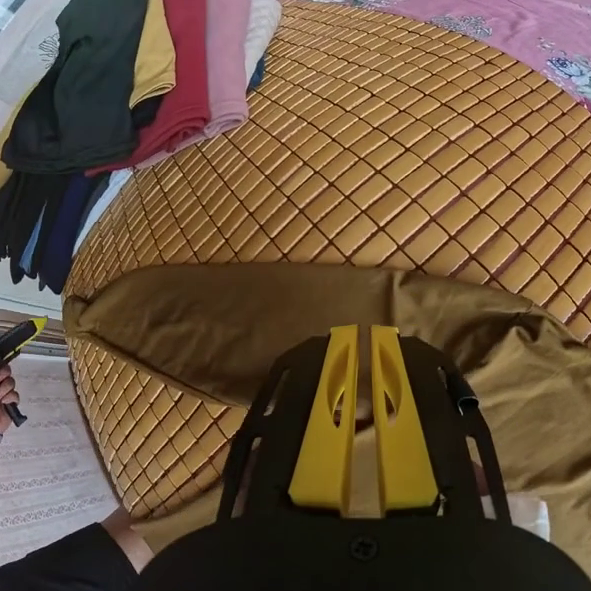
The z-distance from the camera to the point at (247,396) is 230 millimetres.
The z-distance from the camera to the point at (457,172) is 198 millimetres.
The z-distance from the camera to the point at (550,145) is 168 millimetres.
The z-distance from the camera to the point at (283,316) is 233 millimetres.
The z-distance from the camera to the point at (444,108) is 218 millimetres.
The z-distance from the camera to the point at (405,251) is 202 millimetres.
